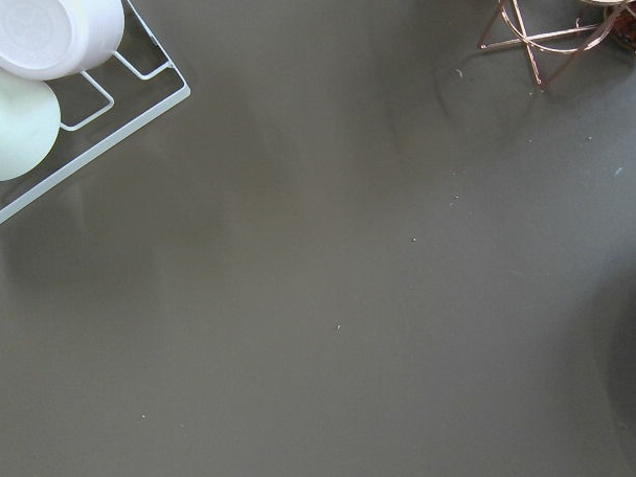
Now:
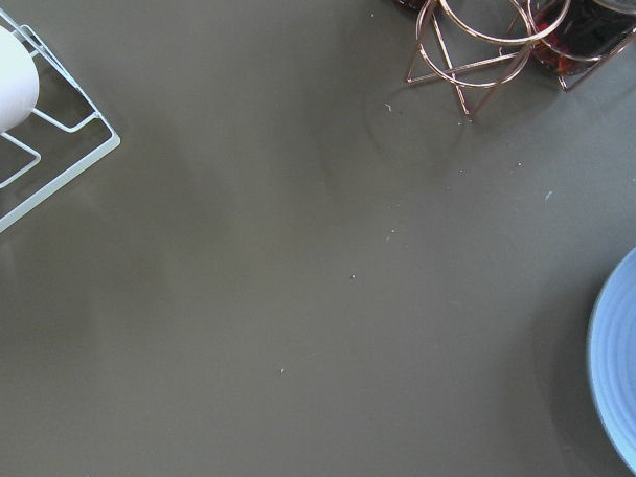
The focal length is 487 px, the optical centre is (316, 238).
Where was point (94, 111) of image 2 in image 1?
[167, 60]
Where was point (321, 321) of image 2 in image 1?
[380, 281]
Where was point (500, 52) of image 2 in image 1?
[577, 24]
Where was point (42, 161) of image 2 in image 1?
[114, 107]
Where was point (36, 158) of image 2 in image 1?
[109, 103]
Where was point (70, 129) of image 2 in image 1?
[144, 76]
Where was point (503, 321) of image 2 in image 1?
[564, 294]
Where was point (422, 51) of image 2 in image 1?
[503, 13]
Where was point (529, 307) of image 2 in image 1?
[592, 281]
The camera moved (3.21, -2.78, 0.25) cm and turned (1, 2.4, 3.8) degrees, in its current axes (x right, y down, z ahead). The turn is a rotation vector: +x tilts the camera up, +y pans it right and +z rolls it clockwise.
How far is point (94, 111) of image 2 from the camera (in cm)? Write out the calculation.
Match in image 1: (167, 60)
Lens distortion: small
Corrected for the turn = (167, 60) rotated by (-1, -2.4, -3.8) degrees = (134, 78)
Disparity in x = 134 - 94 = 40 px
Pixels from centre = 134 - 316 = -182 px
Depth = (focal length * move right - pixels from centre * move ahead) / disparity = (487 * 3.21 - (-182) * 0.25) / 40 = (1563.27 - (-45.5)) / 40 = 1608.77 / 40 = 40.2 cm
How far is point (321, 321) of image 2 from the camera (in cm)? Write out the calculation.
Match in image 1: (380, 281)
Lens distortion: small
Corrected for the turn = (380, 281) rotated by (-1, -2.4, -3.8) degrees = (362, 286)
Disparity in x = 362 - 321 = 41 px
Pixels from centre = 362 - 316 = 46 px
Depth = (focal length * move right - pixels from centre * move ahead) / disparity = (487 * 3.21 - 46 * 0.25) / 41 = (1563.27 - 11.5) / 41 = 1551.77 / 41 = 37.8 cm
